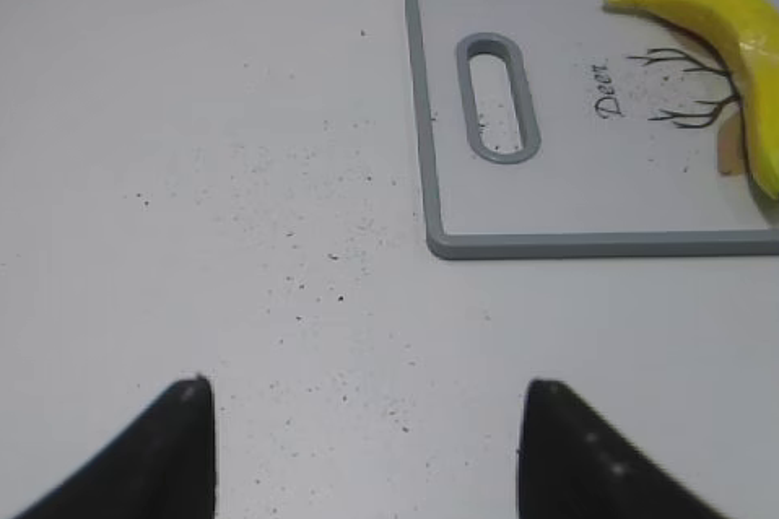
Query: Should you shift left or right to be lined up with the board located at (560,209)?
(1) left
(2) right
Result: 2
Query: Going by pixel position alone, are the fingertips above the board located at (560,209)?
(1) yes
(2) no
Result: 2
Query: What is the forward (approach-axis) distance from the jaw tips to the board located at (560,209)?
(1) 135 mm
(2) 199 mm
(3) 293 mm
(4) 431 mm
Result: 3
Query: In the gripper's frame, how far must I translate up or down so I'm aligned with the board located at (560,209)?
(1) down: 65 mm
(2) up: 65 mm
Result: 1
